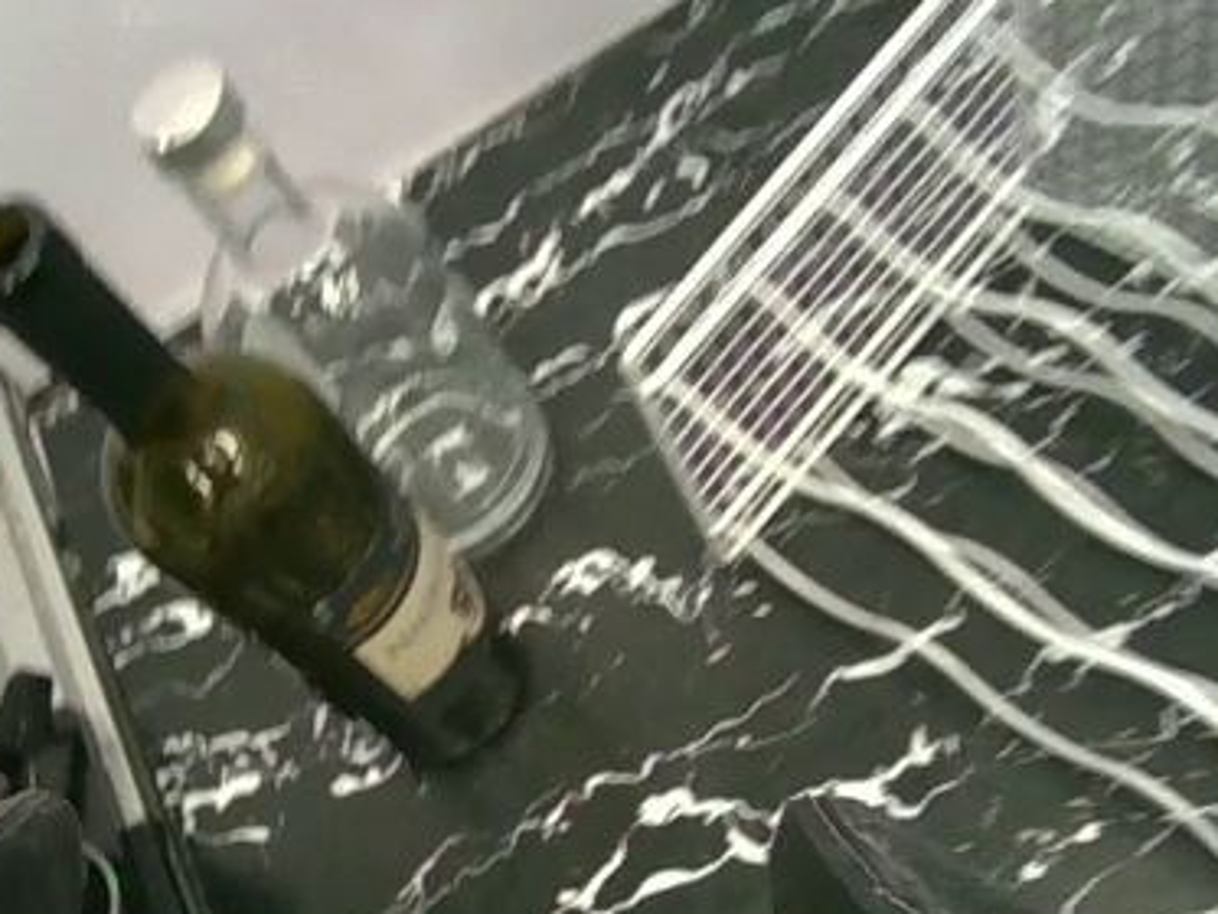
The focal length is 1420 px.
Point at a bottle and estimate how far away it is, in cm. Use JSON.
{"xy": [262, 514], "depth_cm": 40.9}
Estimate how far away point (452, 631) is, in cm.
50.2
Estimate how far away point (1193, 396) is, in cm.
52.5
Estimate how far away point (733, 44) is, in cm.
66.4
